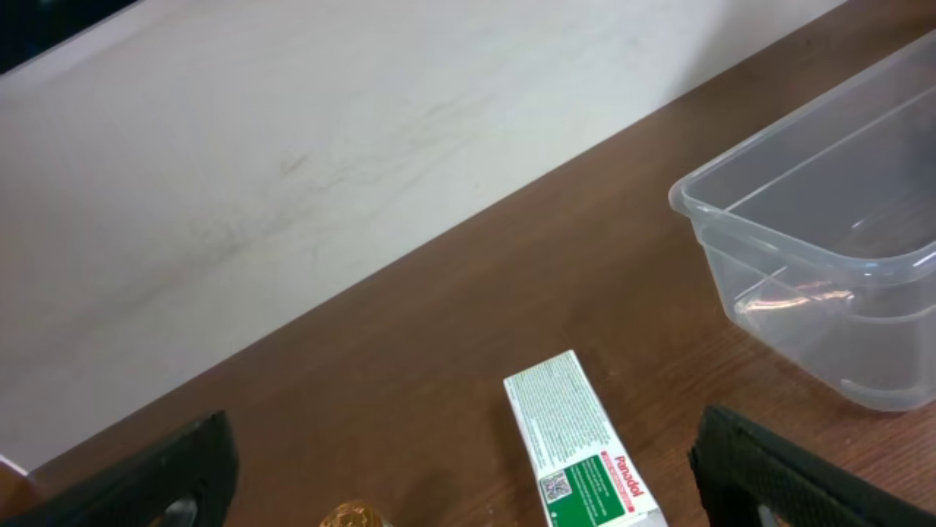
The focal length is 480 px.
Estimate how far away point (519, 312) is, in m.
0.421
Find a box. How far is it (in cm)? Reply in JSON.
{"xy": [595, 495], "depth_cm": 22.6}
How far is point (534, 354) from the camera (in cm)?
36.9
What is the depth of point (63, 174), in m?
0.512
